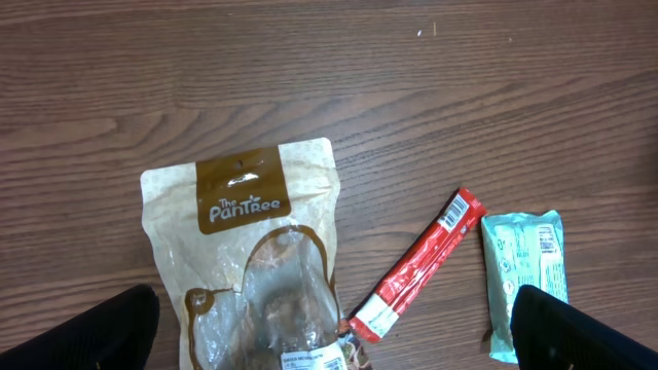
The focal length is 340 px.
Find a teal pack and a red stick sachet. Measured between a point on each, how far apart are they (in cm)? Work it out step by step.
Teal pack: pixel (524, 236), depth ≈ 29.6 cm
Red stick sachet: pixel (403, 283), depth ≈ 28.6 cm
Offset across the image ≈ 11.7 cm
Depth offset = 29.6 - 28.6 = 1.0 cm
Straight-line distance = √(offset across the image² + depth offset²) = √(11.7² + 1.0²) = 11.7 cm
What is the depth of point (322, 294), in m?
0.267
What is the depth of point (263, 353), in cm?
25.4
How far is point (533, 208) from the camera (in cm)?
32.1
